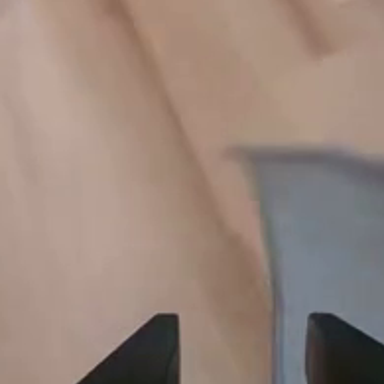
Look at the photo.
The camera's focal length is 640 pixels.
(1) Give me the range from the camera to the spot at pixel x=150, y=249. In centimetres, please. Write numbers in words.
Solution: Twenty-seven centimetres
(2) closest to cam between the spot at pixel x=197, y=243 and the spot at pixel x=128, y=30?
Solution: The spot at pixel x=197, y=243
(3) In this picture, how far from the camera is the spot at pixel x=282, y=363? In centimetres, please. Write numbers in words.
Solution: Twenty-five centimetres
